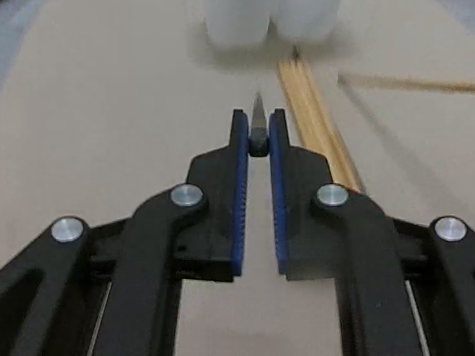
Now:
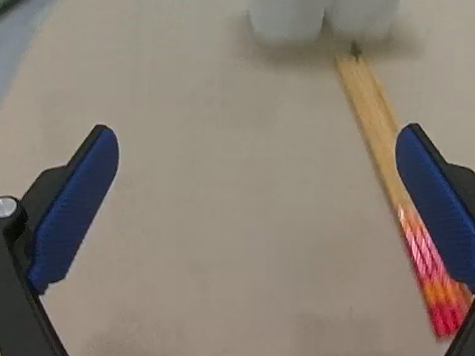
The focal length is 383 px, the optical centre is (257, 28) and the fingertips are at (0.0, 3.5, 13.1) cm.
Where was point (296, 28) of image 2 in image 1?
[243, 36]
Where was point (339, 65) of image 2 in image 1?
[280, 68]
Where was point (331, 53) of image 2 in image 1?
[274, 57]
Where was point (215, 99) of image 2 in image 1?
[173, 98]
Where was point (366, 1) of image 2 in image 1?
[305, 12]
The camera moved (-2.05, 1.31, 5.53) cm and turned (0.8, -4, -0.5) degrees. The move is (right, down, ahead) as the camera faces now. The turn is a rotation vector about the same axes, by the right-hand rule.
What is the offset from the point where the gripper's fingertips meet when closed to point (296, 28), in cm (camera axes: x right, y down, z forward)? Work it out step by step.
Match in image 1: (243, 36)
Lens distortion: small
Without the rotation = (243, 36) rotated by (-0.8, 4, 0.5) degrees = (270, 41)
Disparity in x = 270 - 296 = -26 px
Pixels from centre = 270 - 257 = 13 px
Depth = (focal length * move right - pixels from centre * move ahead) / disparity = (383 * (-2.05) - 13 * 5.53) / (-26) = (-785.15 - 71.89) / (-26) = -857.04 / (-26) = 33.0 cm
Right of the camera = (x - centre x) * depth / focal length = (296 - 257) * 33.0 / 383 = 3.4 cm
Down from the camera = (y - centre y) * depth / focal length = (28 - 28) * 33.0 / 383 = 0.0 cm
Offset = (right, down, depth) - fingertips = (3.4, 0.0, 33.0) - (0.0, 3.5, 13.1) = (3.4, -3.5, 19.9) cm
Between the fingers? no
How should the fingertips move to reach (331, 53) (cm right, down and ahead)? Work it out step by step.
Match in image 1: (274, 57)
Lens distortion: small
Without the rotation = (274, 57) rotated by (-0.8, 4, 0.5) degrees = (301, 63)
Disparity in x = 301 - 331 = -30 px
Pixels from centre = 301 - 257 = 44 px
Depth = (focal length * move right - pixels from centre * move ahead) / disparity = (383 * (-2.05) - 44 * 5.53) / (-30) = (-785.15 - 243.32) / (-30) = -1028.47 / (-30) = 34.3 cm
Right of the camera = (x - centre x) * depth / focal length = (331 - 257) * 34.3 / 383 = 6.6 cm
Down from the camera = (y - centre y) * depth / focal length = (53 - 28) * 34.3 / 383 = 2.2 cm
Offset = (right, down, depth) - fingertips = (6.6, 2.2, 34.3) - (0.0, 3.5, 13.1) = (6.6, -1.3, 21.2) cm
Between the fingers? no
